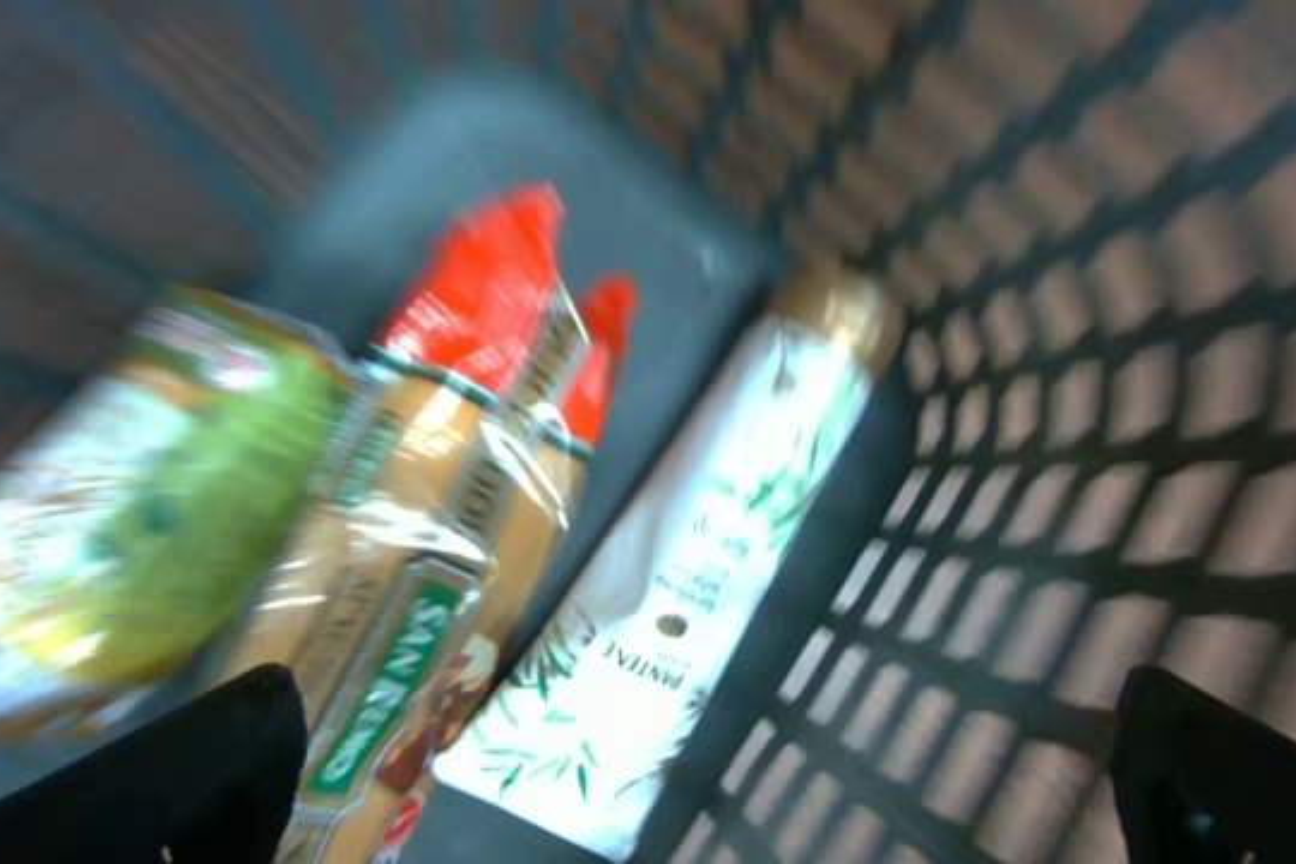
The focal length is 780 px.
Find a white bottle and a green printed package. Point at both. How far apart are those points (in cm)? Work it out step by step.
White bottle: at (565, 752), depth: about 25.4 cm
Green printed package: at (111, 541), depth: about 20.5 cm
Offset across the image: about 13.5 cm
Depth offset = 25.4 - 20.5 = 4.9 cm
Distance = sqrt(offset across the image^2 + depth offset^2) = sqrt(13.5^2 + 4.9^2) = 14.4 cm
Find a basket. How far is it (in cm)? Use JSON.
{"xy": [1136, 181], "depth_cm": 18.1}
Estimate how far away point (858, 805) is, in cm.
20.4
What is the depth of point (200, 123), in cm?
20.8
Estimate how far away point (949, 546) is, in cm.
24.1
